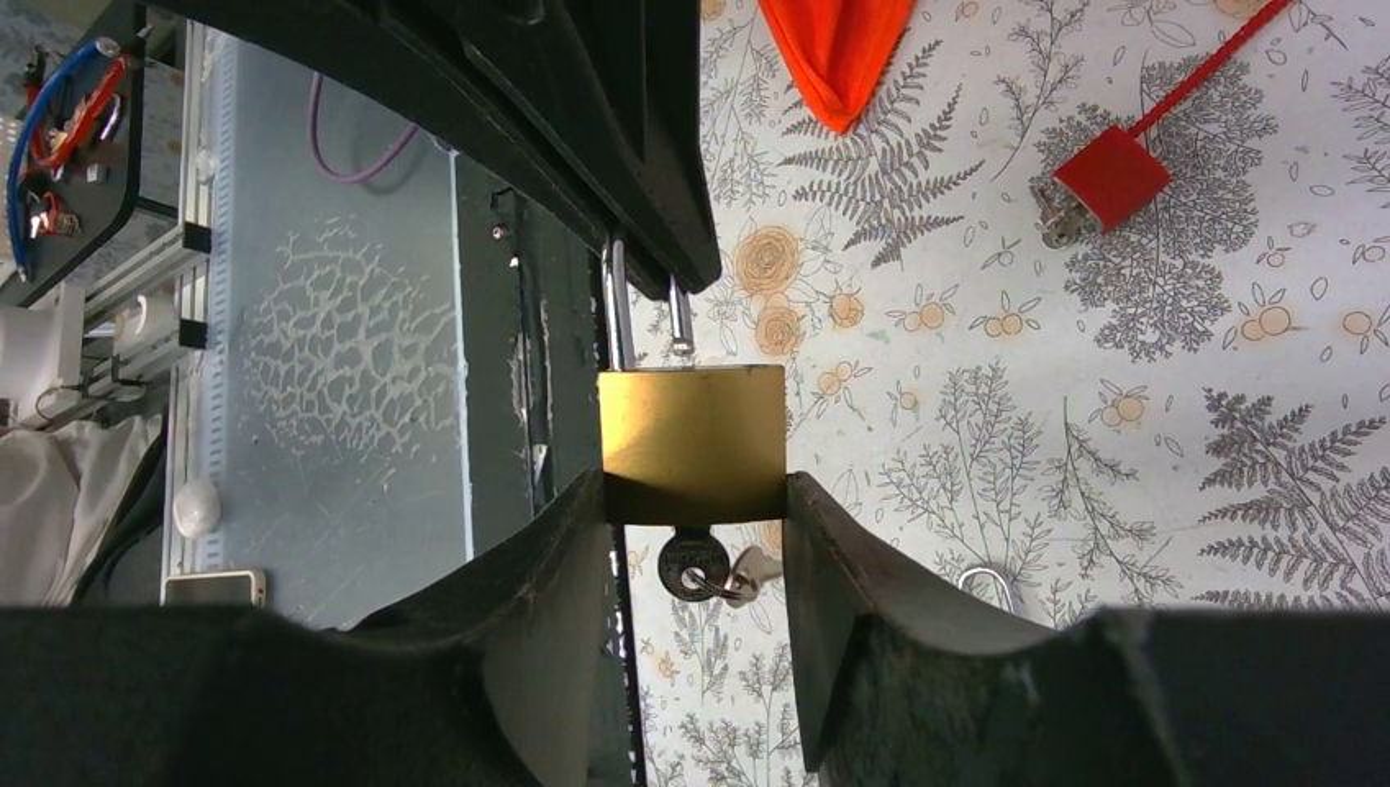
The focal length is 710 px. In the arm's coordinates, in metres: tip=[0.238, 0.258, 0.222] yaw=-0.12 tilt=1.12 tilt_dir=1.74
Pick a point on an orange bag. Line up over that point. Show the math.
Orange bag: pixel (836, 36)
Going straight down, the gripper lands at: (698, 488)
Gap right in the picture ≈ -0.036 m (measured parallel to the ground, though from here the point appears right of the landing spot)
Gap up in the picture ≈ 0.248 m
Picture right, in the arm's axes = (cos(yaw), sin(yaw)) = (cos(-0.12), sin(-0.12)) = (0.993, -0.120)
Picture up, in the arm's axes = (-sin(yaw), cos(yaw)) = (0.120, 0.993)
Move = gap right * picture right + gap up * picture up = -0.036 * (0.993, -0.120) + 0.248 * (0.120, 0.993) = (-0.006, 0.251) m
Target = tip + move = (0.238, 0.258) + (-0.006, 0.251) = (0.232, 0.509) m
Distance to move = sqrt((-0.006)^2 + 0.251^2) = 0.251 m
Lined up already (within 0.02 m)? 0.251 >= 0.02, so no
